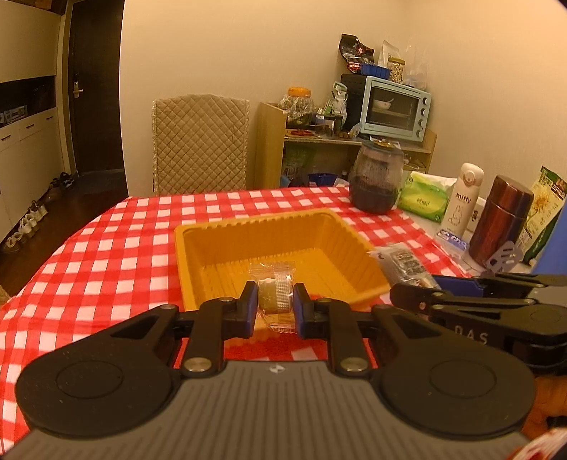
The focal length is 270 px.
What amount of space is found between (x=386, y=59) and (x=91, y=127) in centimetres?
293.1

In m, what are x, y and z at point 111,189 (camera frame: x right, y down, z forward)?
(-1.715, -0.390, 2.236)

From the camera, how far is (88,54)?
5.936 ft

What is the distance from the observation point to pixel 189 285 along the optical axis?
28.3 cm

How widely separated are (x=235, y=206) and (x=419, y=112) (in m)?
1.217

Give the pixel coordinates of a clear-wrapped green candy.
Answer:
(274,292)

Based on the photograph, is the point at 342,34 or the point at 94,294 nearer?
the point at 94,294

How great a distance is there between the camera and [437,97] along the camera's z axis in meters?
1.169

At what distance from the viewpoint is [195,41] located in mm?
1018

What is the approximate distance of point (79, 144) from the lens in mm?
2288

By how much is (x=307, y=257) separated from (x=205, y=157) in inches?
33.66

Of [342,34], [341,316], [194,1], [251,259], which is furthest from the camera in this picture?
[342,34]

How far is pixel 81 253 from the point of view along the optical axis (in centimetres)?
38.1

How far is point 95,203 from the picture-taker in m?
2.007

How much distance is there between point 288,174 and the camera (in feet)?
4.803

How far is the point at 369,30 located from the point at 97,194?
266.7 centimetres

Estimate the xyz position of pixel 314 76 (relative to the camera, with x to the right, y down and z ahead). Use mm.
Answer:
(176, -841, 1287)

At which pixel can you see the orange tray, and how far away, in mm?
(198,244), 397 mm

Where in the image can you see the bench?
(104, 247)

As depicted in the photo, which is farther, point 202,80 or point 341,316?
point 202,80
